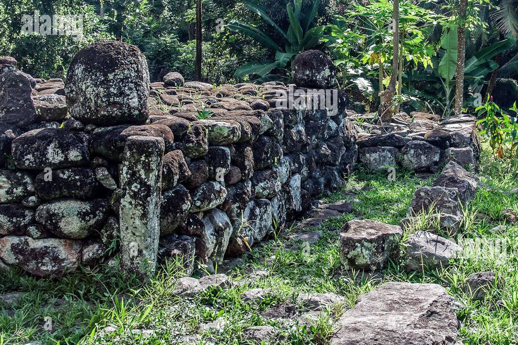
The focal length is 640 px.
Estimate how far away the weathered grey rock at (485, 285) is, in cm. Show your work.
Edge pixels: (470, 292), (497, 273)
Physical size ≈ 26.2 cm
Size in the image = √((497 − 470)² + (292 − 273)²) = 33 px
Distance = focal length × physical size ÷ size in the image = 640 × 26.2 ÷ 33 = 508.1 cm
